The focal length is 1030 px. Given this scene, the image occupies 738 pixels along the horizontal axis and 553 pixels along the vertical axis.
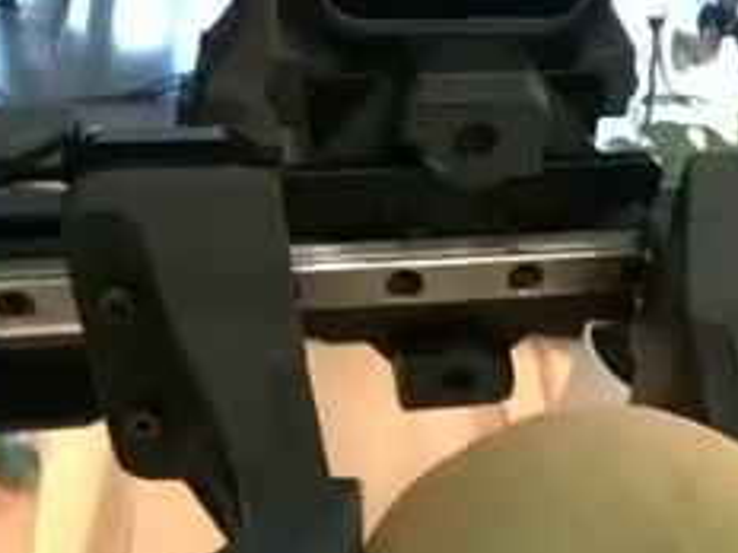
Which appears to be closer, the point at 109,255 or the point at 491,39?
the point at 109,255

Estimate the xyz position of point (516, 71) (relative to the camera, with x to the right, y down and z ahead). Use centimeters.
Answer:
(2.4, -3.3, 16.7)

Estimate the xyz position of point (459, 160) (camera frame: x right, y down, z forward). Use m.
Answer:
(0.015, -0.018, 0.165)

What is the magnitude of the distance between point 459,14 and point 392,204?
1.27 inches

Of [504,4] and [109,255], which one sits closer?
[109,255]

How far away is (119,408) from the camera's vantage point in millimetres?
162

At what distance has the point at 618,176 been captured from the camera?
0.558ft

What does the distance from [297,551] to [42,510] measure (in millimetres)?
468

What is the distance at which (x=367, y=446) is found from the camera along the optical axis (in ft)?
1.962

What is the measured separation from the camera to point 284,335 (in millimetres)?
138

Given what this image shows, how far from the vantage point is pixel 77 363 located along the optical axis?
0.616ft

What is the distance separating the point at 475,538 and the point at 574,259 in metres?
0.088

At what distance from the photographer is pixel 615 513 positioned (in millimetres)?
87

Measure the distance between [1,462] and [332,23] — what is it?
42.5 centimetres

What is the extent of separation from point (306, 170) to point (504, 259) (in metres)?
0.034

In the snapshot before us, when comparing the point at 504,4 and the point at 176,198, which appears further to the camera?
the point at 504,4

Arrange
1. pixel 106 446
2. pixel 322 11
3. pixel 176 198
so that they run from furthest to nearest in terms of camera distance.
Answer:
pixel 106 446 > pixel 322 11 > pixel 176 198

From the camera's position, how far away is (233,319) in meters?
0.139

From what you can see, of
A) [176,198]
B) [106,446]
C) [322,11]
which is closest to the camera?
[176,198]

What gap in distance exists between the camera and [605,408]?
0.098m

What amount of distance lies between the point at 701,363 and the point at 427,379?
61 mm

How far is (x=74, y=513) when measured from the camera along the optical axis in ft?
1.713

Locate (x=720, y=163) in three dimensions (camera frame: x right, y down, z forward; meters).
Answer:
(0.052, -0.017, 0.148)
